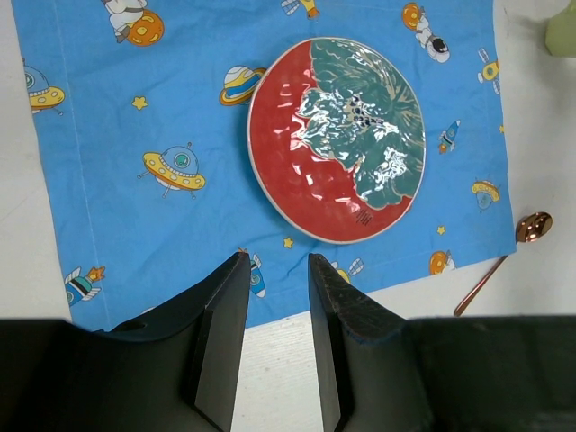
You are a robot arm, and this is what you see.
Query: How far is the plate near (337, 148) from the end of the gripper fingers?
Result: 258 millimeters
